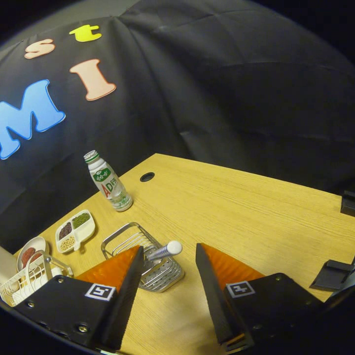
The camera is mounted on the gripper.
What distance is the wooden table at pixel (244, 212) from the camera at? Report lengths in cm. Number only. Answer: 29.1
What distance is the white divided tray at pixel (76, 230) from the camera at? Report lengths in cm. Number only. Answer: 36.4
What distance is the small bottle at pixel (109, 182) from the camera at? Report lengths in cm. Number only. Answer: 35.6
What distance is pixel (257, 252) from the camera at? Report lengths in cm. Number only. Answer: 20.5
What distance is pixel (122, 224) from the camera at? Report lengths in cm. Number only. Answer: 36.6
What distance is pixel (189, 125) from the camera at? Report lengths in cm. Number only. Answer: 83.6
